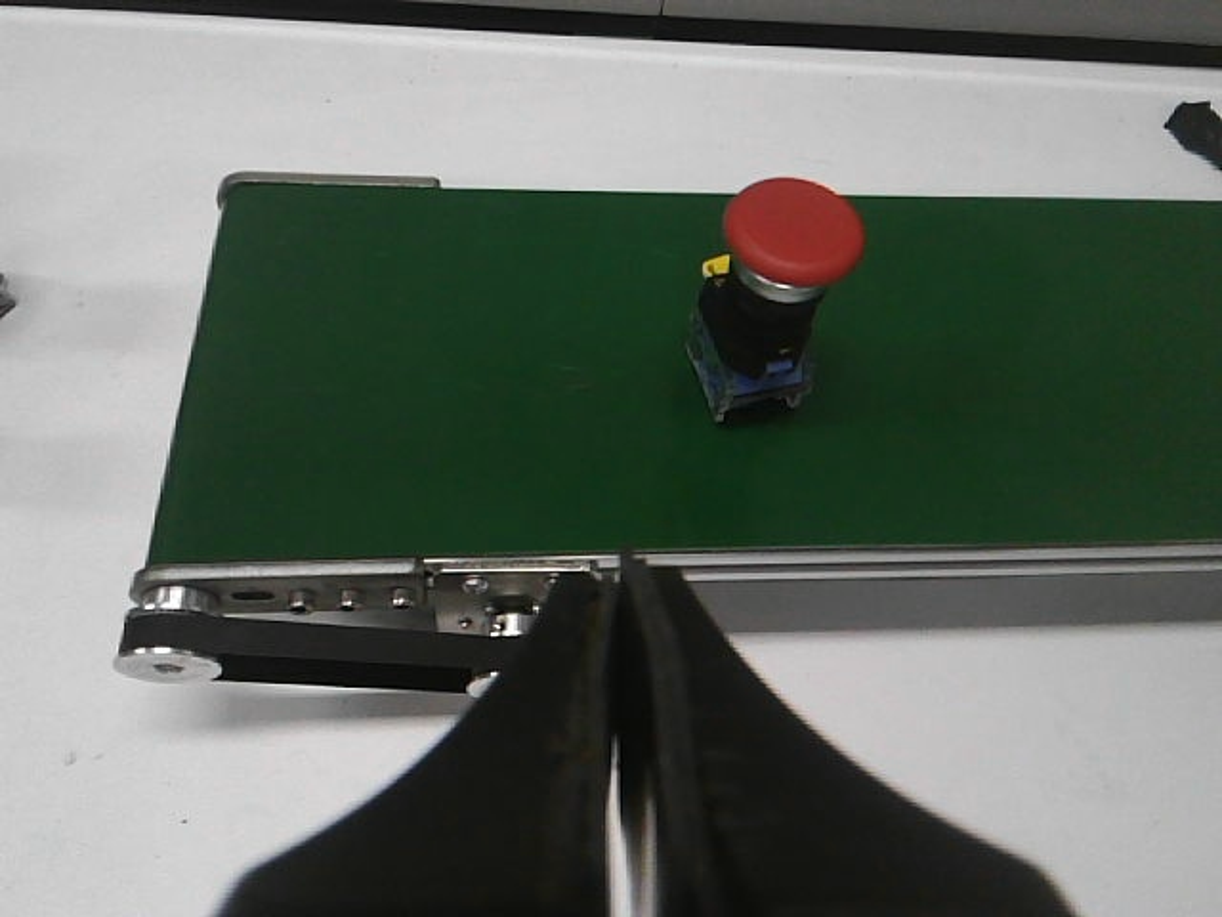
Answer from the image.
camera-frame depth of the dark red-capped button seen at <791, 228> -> 25.0 centimetres from the camera.
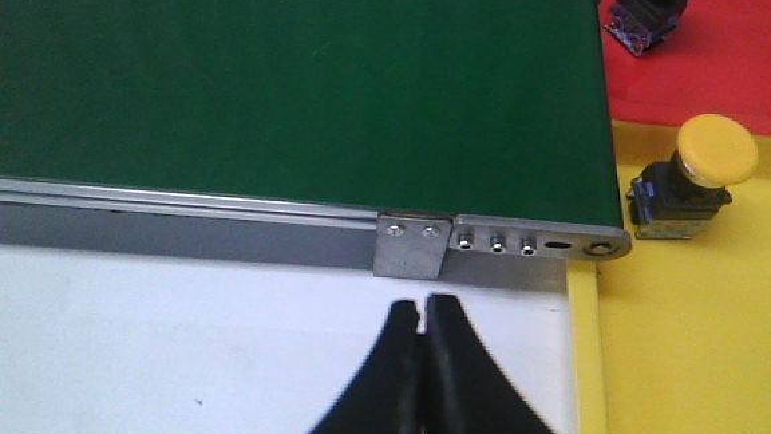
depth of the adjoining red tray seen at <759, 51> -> 44.8 centimetres from the camera.
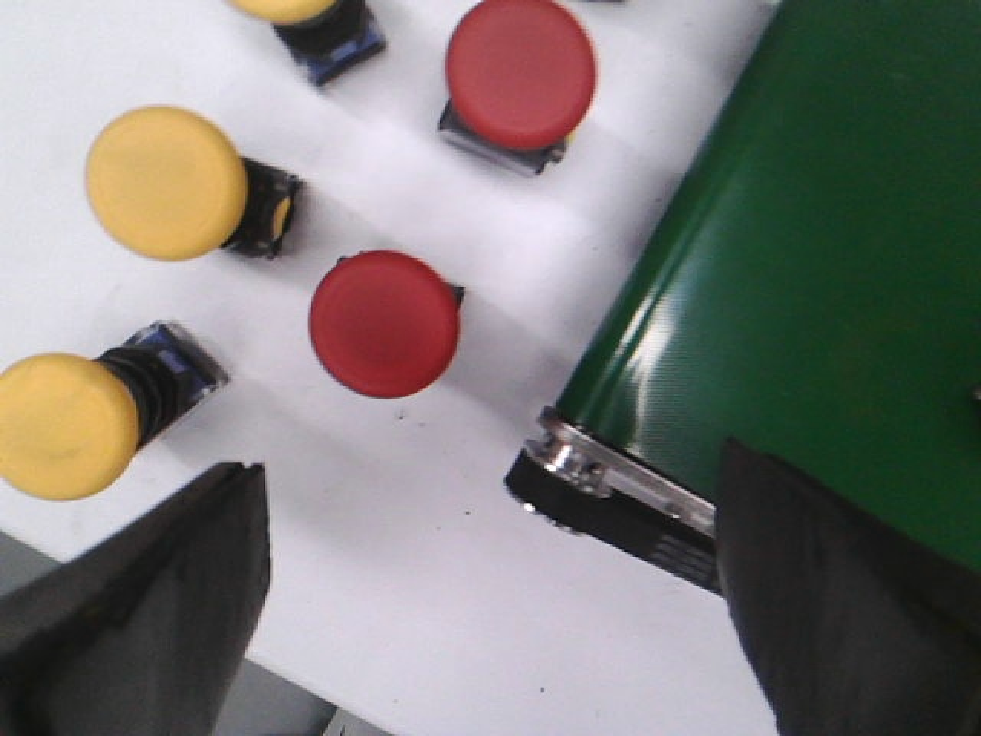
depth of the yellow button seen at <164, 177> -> 18.4 centimetres from the camera.
